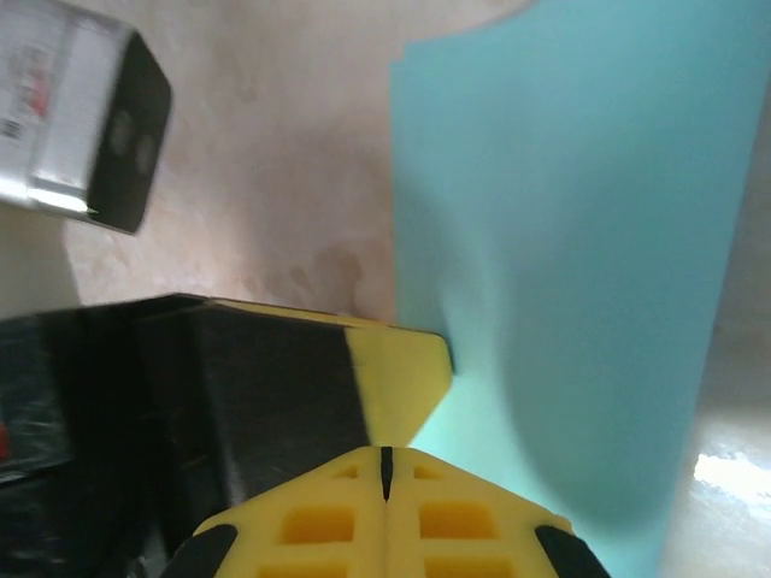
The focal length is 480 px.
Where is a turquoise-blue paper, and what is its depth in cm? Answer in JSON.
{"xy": [574, 135], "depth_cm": 10.3}
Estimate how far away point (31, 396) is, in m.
0.074
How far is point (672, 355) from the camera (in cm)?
9.9
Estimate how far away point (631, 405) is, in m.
0.107
